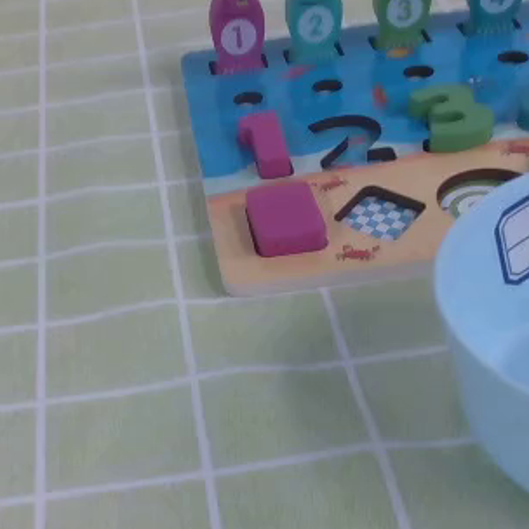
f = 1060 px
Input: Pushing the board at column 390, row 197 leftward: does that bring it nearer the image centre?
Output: Yes.
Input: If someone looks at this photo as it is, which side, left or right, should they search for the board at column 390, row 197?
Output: Right.
